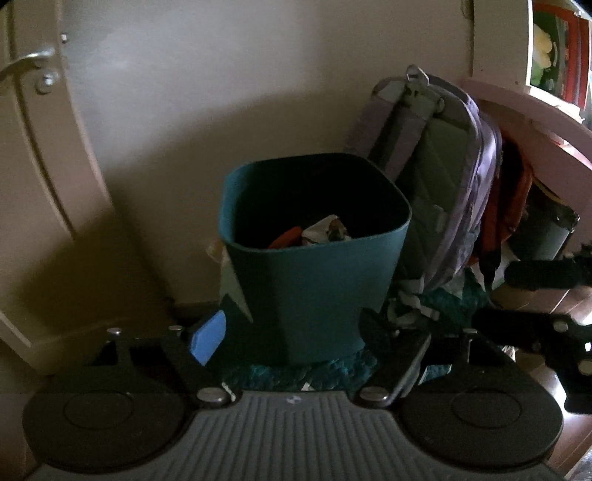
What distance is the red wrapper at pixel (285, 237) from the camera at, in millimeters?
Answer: About 483 mm
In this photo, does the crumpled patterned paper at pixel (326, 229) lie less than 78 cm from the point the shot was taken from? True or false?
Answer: True
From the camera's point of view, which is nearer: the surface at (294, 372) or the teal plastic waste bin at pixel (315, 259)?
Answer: The teal plastic waste bin at pixel (315, 259)
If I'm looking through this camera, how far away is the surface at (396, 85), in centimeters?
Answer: About 42 cm
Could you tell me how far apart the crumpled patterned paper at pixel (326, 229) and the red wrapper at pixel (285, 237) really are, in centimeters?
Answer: About 7 cm
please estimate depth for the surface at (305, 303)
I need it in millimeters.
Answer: About 318 mm
